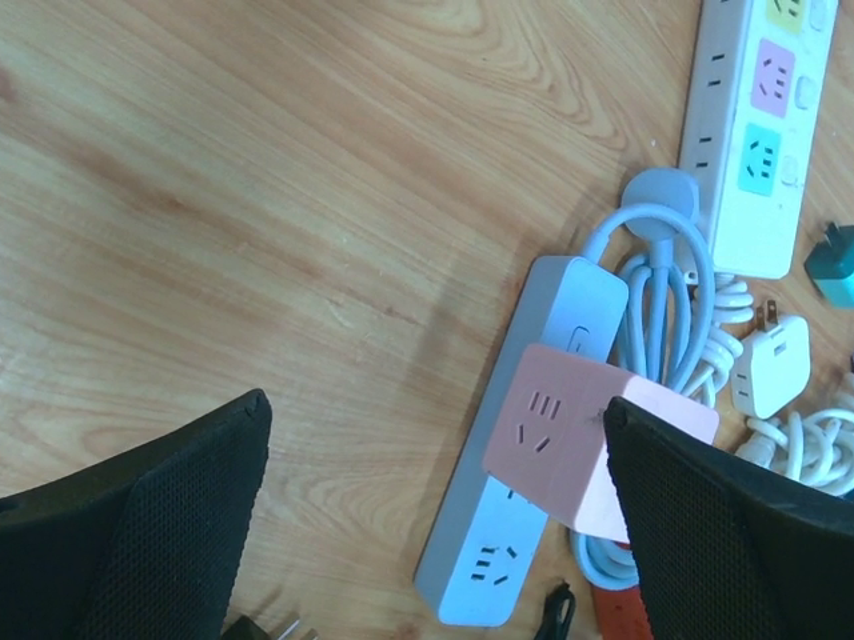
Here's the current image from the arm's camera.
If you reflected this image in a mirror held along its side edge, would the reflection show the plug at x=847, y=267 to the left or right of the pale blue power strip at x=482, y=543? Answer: left
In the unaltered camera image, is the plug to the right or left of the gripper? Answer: right
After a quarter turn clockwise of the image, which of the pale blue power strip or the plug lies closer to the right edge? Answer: the plug
